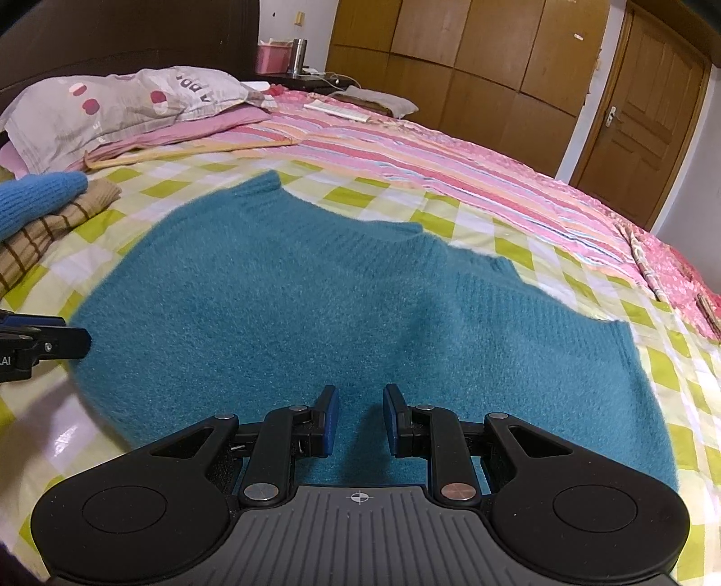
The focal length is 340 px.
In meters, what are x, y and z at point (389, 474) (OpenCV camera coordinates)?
(0.012, 0.068, 0.128)

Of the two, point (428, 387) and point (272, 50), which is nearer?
point (428, 387)

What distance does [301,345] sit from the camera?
0.598ft

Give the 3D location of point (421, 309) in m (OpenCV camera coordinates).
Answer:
(0.037, -0.001, 0.202)

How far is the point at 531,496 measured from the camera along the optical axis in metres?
0.052

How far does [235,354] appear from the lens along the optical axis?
0.169 metres

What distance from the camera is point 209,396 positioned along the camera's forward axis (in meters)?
0.153

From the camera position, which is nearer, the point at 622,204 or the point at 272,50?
the point at 272,50

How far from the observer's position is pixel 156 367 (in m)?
0.152

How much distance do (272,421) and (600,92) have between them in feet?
9.675

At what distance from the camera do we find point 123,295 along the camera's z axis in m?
0.176

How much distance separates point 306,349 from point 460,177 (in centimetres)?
58.2

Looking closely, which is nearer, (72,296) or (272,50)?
(72,296)

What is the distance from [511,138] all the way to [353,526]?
2.263 metres

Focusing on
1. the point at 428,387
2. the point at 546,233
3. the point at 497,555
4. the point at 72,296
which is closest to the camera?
the point at 497,555

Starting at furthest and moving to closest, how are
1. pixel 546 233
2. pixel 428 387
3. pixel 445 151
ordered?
pixel 445 151, pixel 546 233, pixel 428 387

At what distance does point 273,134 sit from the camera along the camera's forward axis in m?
0.666

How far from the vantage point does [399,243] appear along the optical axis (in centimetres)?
25.3

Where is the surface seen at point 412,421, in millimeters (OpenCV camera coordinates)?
(16, 34, 100)

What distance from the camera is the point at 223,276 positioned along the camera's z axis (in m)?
0.202

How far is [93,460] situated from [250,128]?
2.494ft

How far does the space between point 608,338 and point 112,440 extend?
370mm

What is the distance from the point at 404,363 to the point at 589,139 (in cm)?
282.0
